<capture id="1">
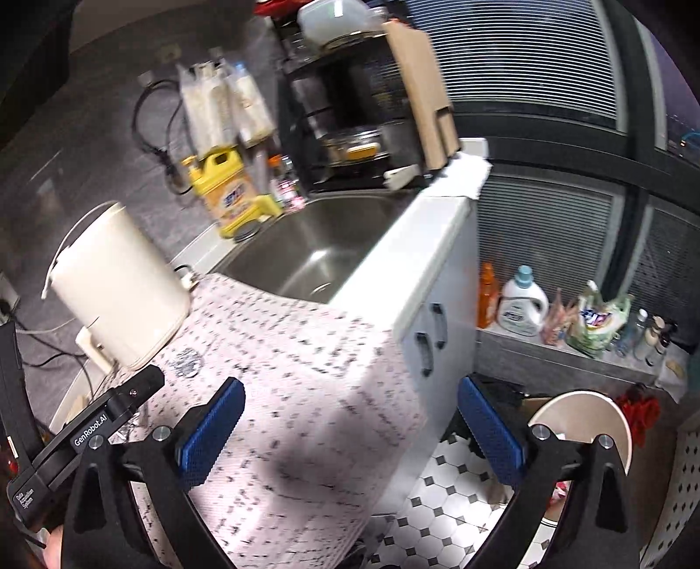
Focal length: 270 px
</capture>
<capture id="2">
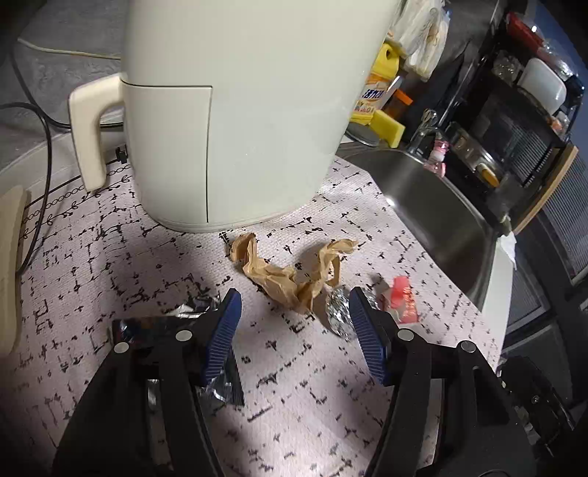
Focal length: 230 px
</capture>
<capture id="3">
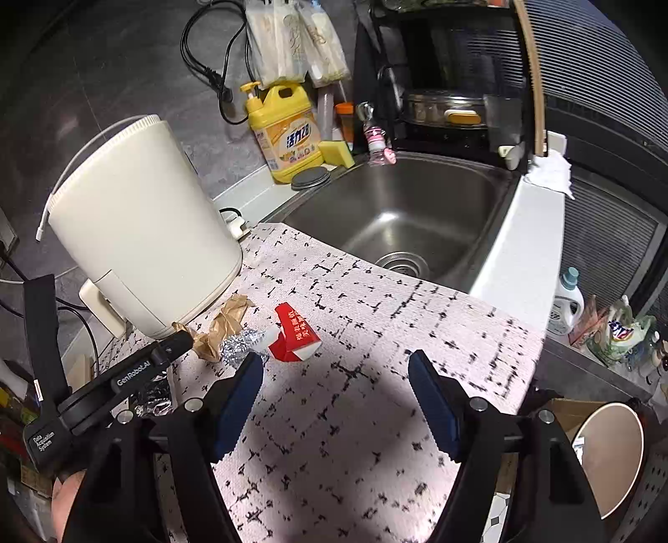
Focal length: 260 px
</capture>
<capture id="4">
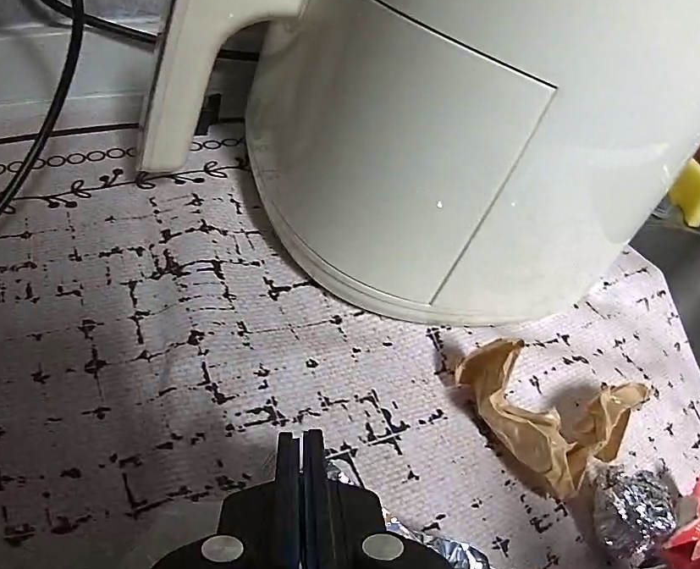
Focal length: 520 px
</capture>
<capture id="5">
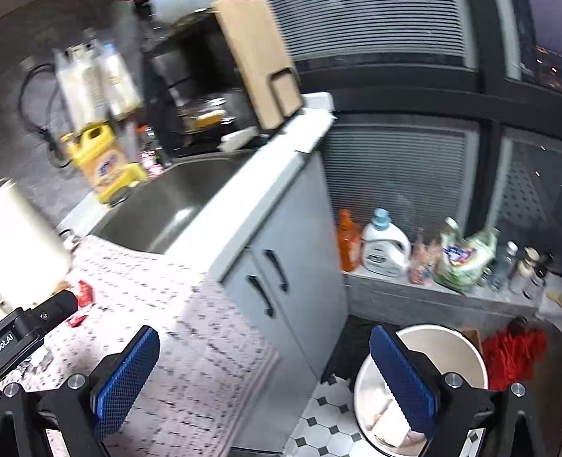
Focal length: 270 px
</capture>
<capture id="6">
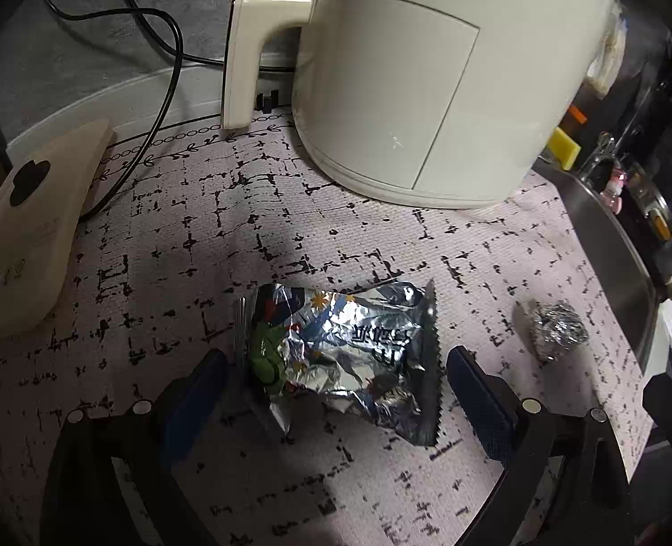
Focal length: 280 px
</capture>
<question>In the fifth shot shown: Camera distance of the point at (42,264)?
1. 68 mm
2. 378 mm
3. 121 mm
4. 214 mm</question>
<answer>2. 378 mm</answer>
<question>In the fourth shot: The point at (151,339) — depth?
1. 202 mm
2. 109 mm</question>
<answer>1. 202 mm</answer>
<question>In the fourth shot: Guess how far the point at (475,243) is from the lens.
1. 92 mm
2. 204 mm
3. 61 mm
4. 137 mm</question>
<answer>2. 204 mm</answer>
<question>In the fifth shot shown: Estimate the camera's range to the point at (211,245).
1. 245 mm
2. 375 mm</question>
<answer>2. 375 mm</answer>
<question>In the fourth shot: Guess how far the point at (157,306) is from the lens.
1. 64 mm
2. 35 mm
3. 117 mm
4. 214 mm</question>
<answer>4. 214 mm</answer>
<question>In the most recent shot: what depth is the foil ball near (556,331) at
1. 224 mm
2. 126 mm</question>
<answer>2. 126 mm</answer>
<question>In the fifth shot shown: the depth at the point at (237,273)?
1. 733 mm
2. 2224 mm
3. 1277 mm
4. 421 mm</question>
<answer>4. 421 mm</answer>
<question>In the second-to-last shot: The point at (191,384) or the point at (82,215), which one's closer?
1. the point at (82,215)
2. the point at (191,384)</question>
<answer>2. the point at (191,384)</answer>
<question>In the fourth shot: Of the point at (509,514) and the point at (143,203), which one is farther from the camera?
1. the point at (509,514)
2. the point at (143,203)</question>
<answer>2. the point at (143,203)</answer>
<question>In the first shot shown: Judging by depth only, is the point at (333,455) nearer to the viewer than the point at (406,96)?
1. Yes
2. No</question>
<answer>1. Yes</answer>
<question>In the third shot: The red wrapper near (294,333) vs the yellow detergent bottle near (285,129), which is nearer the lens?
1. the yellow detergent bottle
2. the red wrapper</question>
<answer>2. the red wrapper</answer>
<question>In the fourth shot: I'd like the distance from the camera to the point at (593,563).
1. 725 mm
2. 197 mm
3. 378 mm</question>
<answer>2. 197 mm</answer>
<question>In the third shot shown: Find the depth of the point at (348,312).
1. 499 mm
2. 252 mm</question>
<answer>2. 252 mm</answer>
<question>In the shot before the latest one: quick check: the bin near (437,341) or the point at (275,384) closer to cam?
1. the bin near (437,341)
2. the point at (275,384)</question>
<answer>1. the bin near (437,341)</answer>
